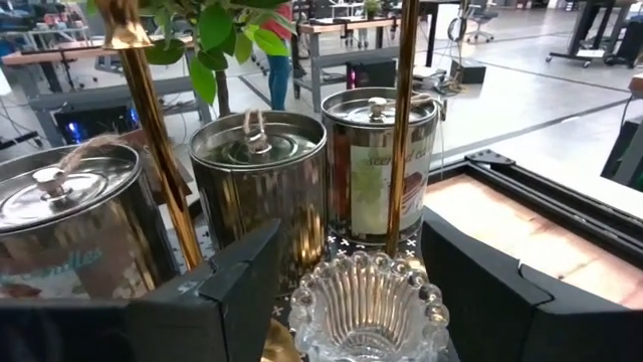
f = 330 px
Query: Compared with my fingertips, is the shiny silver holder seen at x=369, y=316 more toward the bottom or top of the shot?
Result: Bottom.
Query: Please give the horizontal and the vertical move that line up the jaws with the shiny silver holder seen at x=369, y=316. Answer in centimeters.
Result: Right: 0.2 cm / down: 0.8 cm.
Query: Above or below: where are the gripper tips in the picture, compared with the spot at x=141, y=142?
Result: Below.
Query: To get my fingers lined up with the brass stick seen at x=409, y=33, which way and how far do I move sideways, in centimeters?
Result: Right: 2.3 cm.
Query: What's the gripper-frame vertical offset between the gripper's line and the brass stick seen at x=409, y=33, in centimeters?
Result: Up: 6.7 cm.
